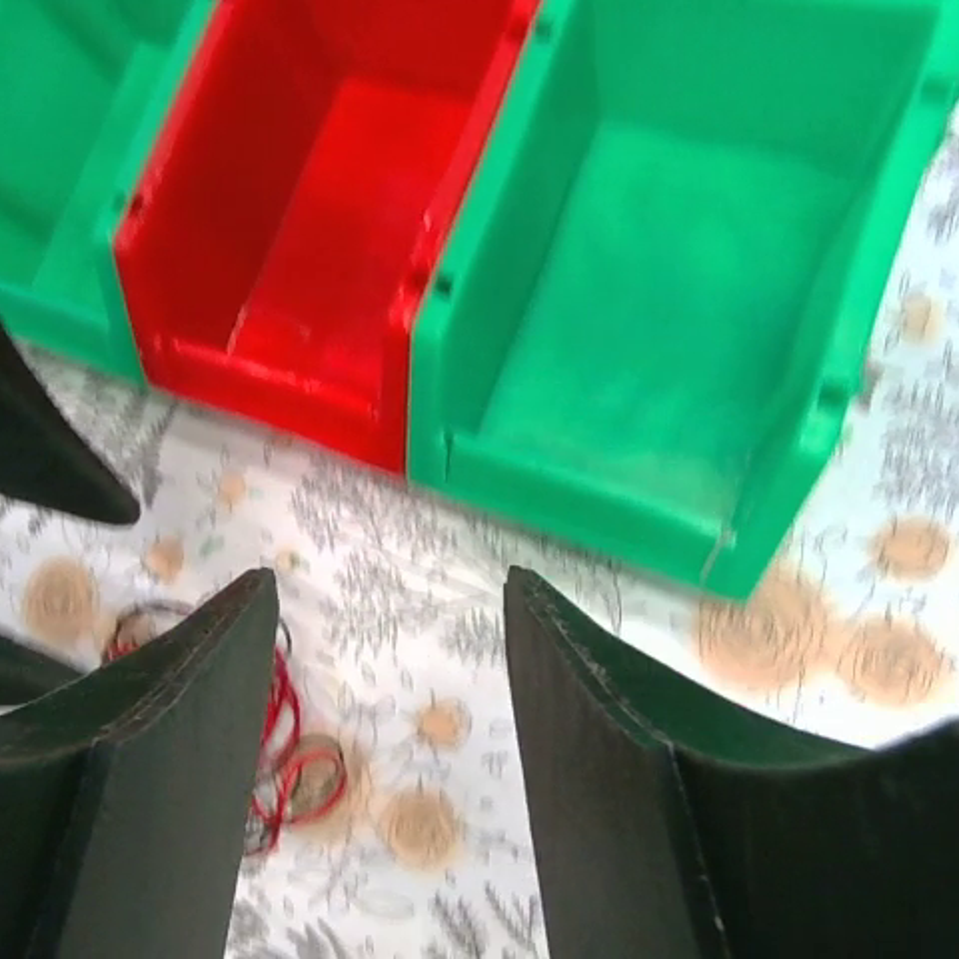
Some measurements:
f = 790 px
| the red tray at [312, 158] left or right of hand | Left. |
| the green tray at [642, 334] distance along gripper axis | 15.5 centimeters. |
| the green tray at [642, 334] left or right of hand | Right. |
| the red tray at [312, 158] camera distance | 35.3 centimeters. |
